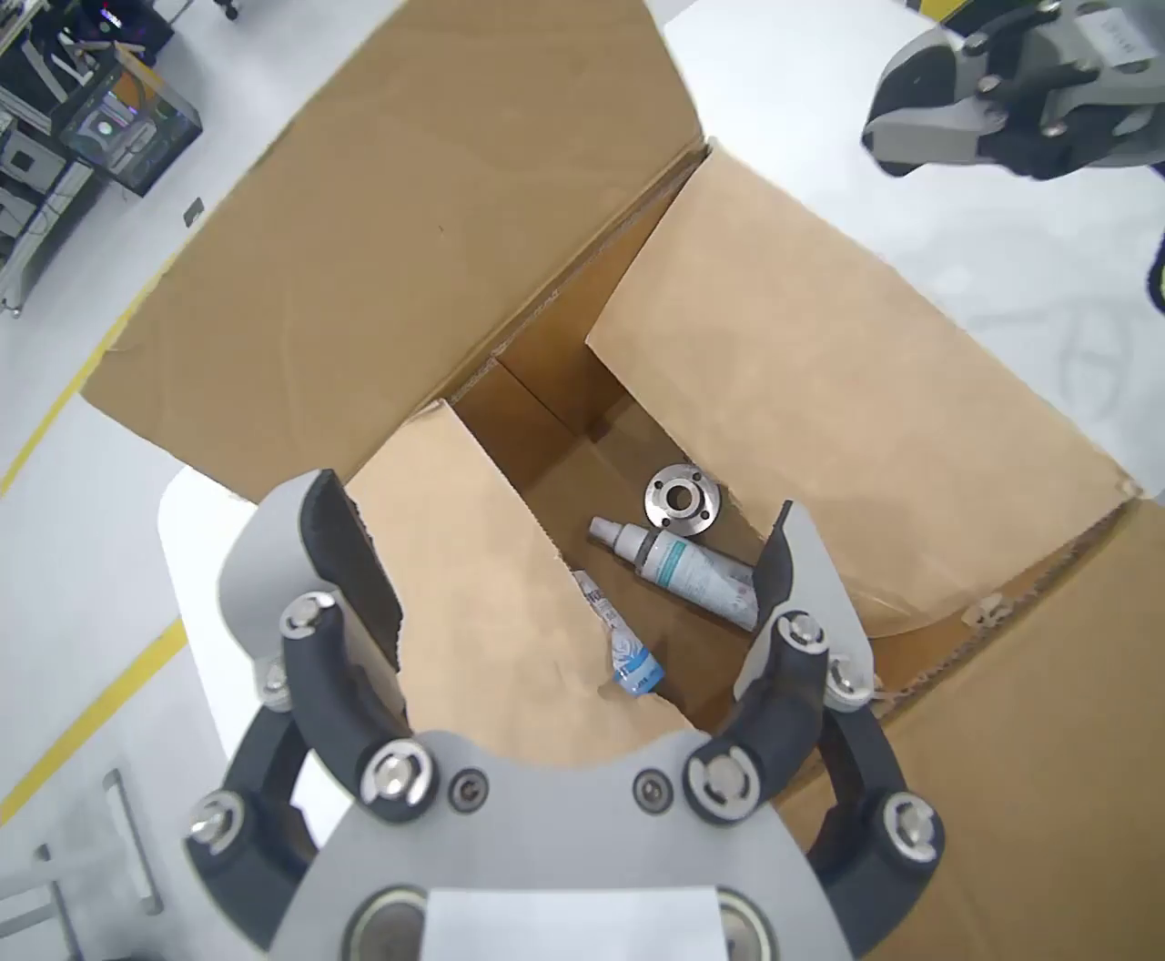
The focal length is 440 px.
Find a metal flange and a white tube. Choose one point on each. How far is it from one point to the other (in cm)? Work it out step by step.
Metal flange: pixel (681, 497), depth ~ 32.1 cm
White tube: pixel (676, 564), depth ~ 29.9 cm
Offset in the image plane ~ 4.6 cm
Depth offset = 32.1 - 29.9 = 2.2 cm
Straight-line distance = sqrt(offset in the image plane**2 + depth offset**2) = sqrt(4.6**2 + 2.2**2) = 5.1 cm
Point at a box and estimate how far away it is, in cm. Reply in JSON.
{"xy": [411, 227], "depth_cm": 18.9}
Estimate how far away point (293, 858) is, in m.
0.06
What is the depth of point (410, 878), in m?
0.05
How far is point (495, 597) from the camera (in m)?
0.20
